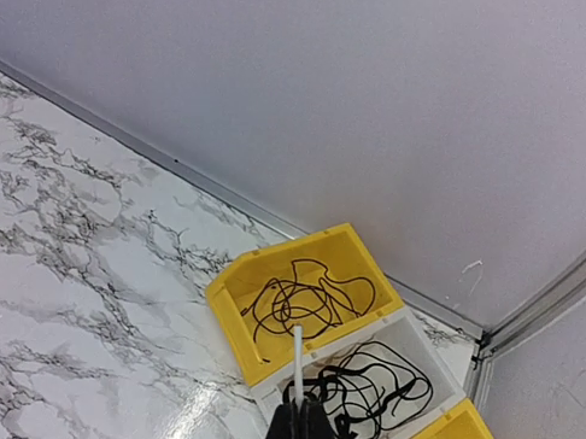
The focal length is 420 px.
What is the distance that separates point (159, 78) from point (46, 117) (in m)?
0.24

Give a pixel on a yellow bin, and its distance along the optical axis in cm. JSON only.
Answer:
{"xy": [306, 303], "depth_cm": 49.4}

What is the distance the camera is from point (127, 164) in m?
0.57

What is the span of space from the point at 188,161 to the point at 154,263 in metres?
0.18

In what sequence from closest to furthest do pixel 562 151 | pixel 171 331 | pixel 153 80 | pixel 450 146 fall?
pixel 562 151 < pixel 450 146 < pixel 171 331 < pixel 153 80

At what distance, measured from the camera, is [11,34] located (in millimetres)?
600

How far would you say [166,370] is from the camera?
0.41m

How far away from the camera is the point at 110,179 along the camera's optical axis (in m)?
0.54

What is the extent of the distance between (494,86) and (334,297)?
30.7 centimetres

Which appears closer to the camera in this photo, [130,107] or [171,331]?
[171,331]

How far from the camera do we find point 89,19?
1.634 ft

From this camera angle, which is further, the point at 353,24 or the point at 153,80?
the point at 153,80

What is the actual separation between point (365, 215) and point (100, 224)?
338 mm

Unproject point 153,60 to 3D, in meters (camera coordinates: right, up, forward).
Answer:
(-0.184, 0.208, 0.500)

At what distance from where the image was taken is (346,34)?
0.37 meters

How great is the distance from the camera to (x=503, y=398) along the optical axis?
462mm

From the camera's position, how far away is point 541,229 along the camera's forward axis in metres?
0.41

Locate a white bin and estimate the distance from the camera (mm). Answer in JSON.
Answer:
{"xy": [373, 393], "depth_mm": 436}

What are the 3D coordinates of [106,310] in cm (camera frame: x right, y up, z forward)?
(-20.9, -10.3, 42.8)
